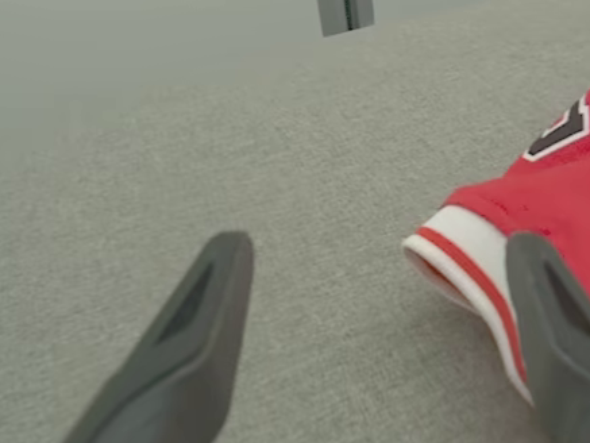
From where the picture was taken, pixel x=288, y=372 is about 20.1 centimeters away.
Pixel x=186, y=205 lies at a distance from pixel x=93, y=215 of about 3.9 centimeters.
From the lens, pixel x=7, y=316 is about 24.7 centimeters away.
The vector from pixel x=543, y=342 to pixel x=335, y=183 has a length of 19.4 centimeters.
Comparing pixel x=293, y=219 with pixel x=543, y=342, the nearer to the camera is pixel x=543, y=342.
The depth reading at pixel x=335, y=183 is 27.2 centimeters.
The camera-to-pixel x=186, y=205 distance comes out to 27.9 centimeters.
